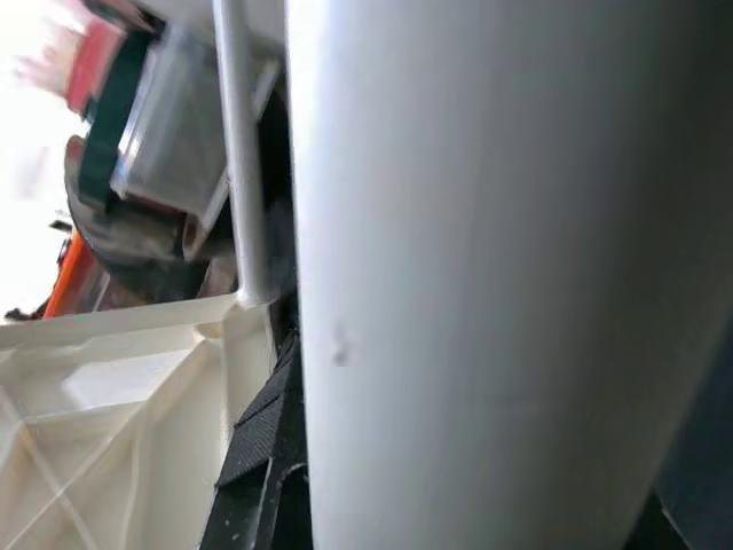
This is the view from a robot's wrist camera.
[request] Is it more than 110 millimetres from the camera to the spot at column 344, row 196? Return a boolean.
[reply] False
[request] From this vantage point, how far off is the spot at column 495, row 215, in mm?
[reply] Roughly 69 millimetres
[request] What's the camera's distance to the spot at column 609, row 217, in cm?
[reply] Roughly 6.3 centimetres
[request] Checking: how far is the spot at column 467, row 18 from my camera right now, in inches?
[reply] Roughly 2.7 inches
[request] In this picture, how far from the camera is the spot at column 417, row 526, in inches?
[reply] Roughly 2.8 inches
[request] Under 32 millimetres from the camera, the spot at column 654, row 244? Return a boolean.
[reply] False
